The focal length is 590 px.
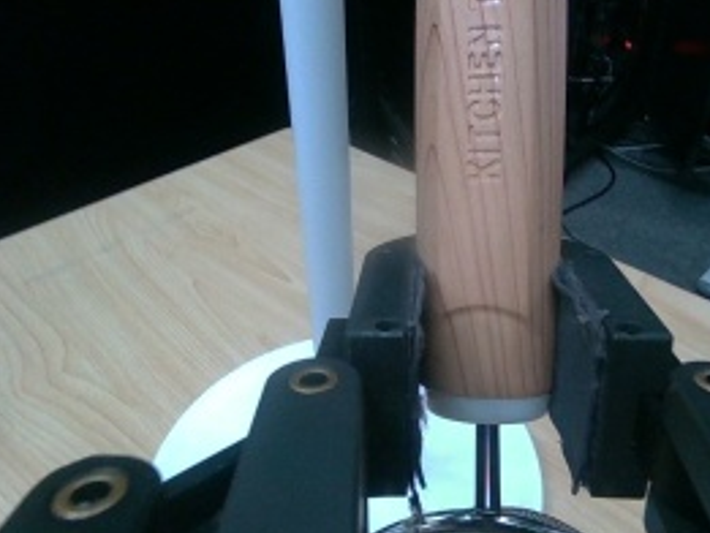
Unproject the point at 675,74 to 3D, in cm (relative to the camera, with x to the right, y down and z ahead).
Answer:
(96.2, -57.7, 166.6)

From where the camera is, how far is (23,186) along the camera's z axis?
115.1cm

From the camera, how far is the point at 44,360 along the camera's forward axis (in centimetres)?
42.6

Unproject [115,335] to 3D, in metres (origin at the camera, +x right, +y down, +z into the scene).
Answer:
(-0.167, 0.049, 0.440)

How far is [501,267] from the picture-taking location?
0.09 metres

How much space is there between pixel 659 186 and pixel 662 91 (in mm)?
346

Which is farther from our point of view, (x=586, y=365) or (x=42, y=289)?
(x=42, y=289)

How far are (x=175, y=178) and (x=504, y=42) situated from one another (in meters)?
0.58

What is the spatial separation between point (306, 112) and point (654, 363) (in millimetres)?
154

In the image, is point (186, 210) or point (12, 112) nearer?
point (186, 210)

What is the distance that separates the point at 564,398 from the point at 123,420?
0.34 metres

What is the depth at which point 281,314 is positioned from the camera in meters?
0.45

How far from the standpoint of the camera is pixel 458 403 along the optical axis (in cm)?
9.4

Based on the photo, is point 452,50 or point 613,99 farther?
point 613,99

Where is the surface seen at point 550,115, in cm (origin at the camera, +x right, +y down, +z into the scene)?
(3.1, -2.4, 9.0)

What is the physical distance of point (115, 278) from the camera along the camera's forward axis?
496 mm

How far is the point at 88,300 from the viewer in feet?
1.56

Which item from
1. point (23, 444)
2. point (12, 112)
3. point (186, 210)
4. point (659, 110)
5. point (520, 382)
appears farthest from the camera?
point (659, 110)

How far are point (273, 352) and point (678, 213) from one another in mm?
1528

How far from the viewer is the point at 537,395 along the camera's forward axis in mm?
93

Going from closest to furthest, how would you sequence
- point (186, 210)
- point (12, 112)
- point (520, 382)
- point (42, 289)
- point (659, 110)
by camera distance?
point (520, 382), point (42, 289), point (186, 210), point (12, 112), point (659, 110)

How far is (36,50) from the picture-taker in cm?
107.3

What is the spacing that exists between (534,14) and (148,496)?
81 mm
